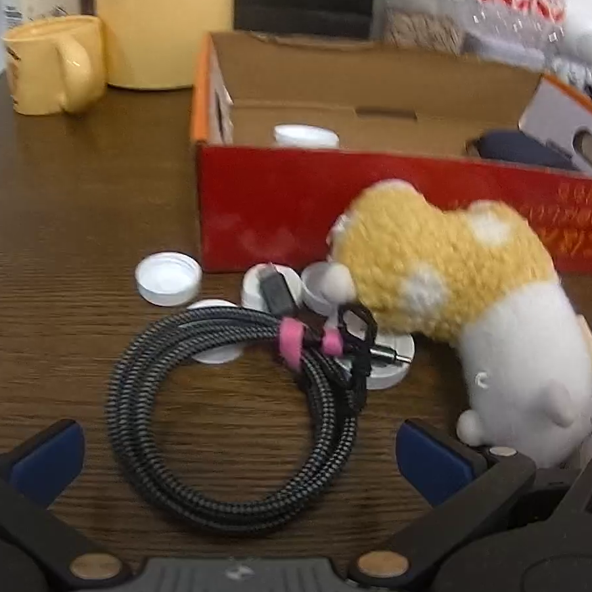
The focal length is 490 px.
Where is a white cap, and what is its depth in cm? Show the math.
Pixel: (165, 276)
Opposite edges: (135, 279), (200, 279)
Size in the image = 200 - 135 = 65 px
True size ~ 3.0 cm
Distance = focal length * true size / size in the image = 490 * 3.0 / 65 = 22.6 cm
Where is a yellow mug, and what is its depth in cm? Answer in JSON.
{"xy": [56, 66], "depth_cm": 36.8}
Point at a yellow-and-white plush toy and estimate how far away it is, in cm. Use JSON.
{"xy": [472, 280], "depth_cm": 17.4}
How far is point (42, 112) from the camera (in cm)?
40.2
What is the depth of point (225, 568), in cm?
5.9
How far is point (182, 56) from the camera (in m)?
0.420
